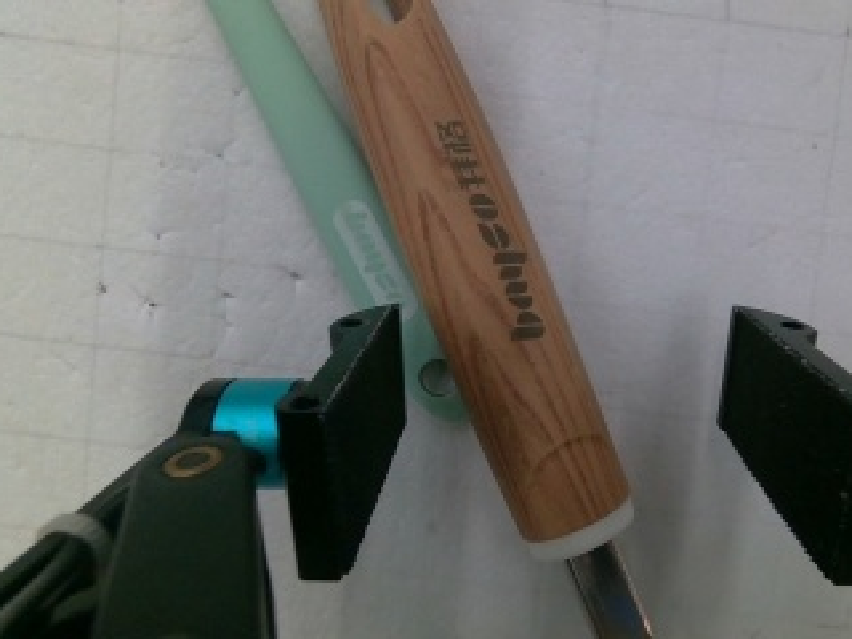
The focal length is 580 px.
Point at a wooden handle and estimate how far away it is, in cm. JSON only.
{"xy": [467, 240], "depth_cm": 9.4}
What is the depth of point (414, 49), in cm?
9.6
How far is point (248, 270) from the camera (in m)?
0.12
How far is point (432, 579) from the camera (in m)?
0.12
